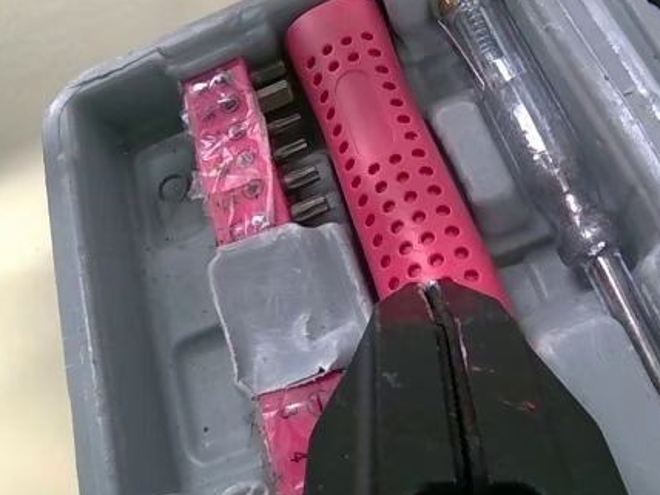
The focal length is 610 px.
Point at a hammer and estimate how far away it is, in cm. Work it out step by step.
Location: (377, 144)
Opposite edges: (343, 189), (437, 147)
Size in the image = √((437 − 343)² + (189 − 147)²) = 103 px
Real size ≈ 2.1 cm
Depth = focal length × real size / size in the image = 610 × 2.1 / 103 = 12.4 cm
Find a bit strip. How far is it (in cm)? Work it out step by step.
Location: (239, 144)
Opposite edges: (196, 162), (270, 142)
Size in the image = √((270 − 196)² + (162 − 142)²) = 77 px
Real size ≈ 1.7 cm
Depth = focal length × real size / size in the image = 610 × 1.7 / 77 = 13.5 cm
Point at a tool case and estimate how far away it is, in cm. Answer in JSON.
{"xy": [97, 346], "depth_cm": 11.6}
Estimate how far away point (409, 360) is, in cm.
7.2
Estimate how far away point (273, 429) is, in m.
0.108
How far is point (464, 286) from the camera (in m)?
0.099
